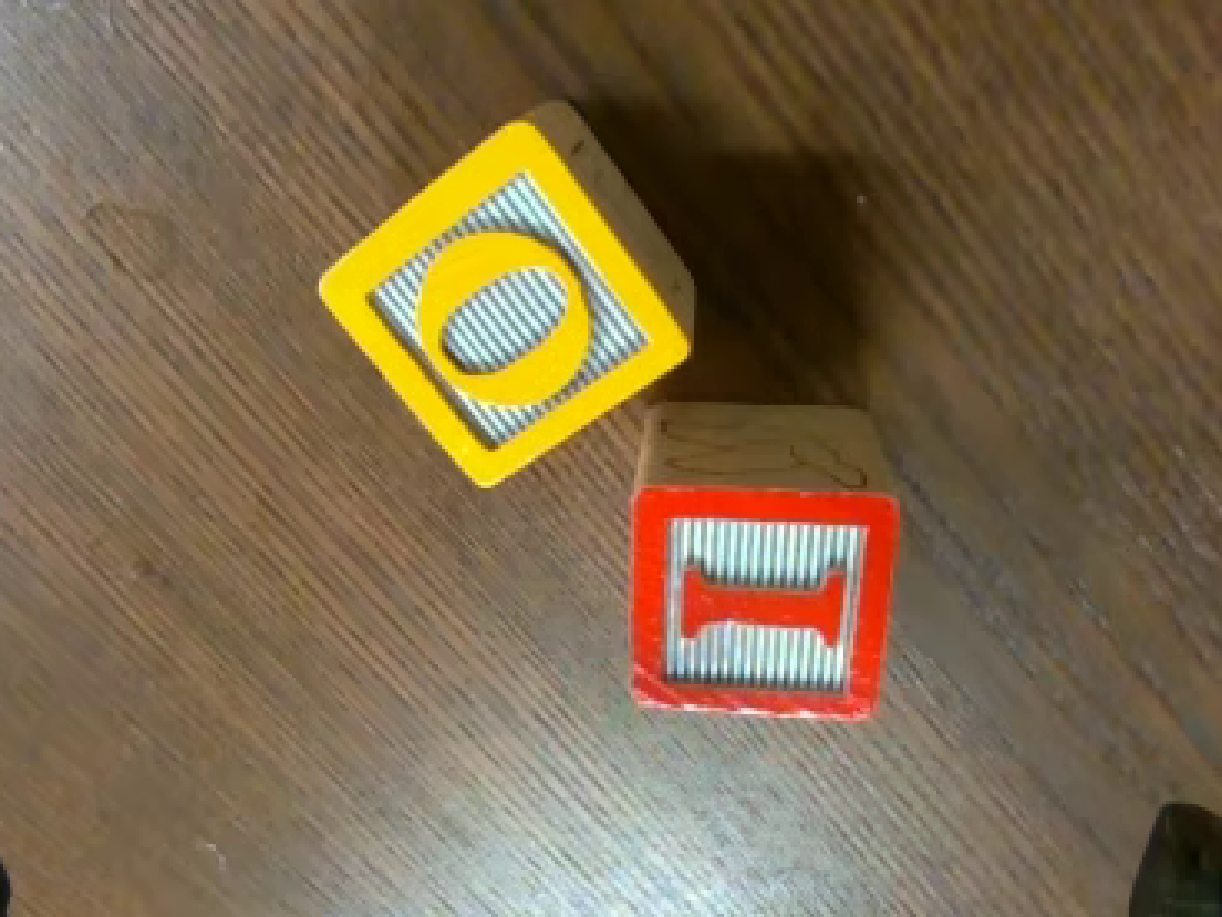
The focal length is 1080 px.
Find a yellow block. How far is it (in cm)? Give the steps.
Position in the image: (569, 230)
Endpoints: (433, 184), (602, 410)
Span in pixels = sqrt((602 - 433)**2 + (410 - 184)**2) = 282 px
Real span ~ 3.0 cm
Depth = focal length * real span / span in pixels = 1080 * 3.0 / 282 = 11.5 cm
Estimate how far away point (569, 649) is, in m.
0.168
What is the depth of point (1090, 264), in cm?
13.3
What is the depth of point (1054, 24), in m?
0.124
